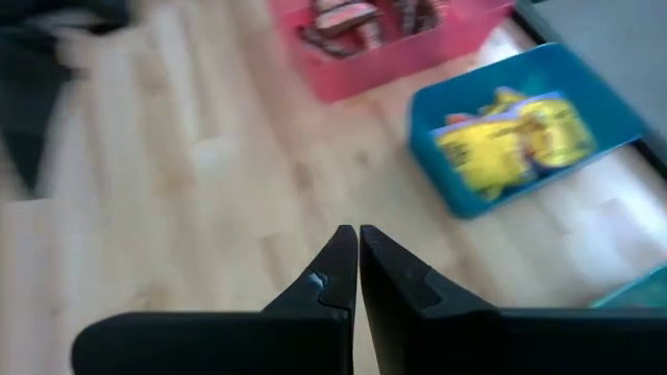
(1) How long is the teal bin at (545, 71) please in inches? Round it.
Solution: 7
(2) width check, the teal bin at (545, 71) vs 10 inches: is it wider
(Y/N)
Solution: N.
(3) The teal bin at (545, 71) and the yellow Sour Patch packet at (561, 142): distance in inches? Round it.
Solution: 4
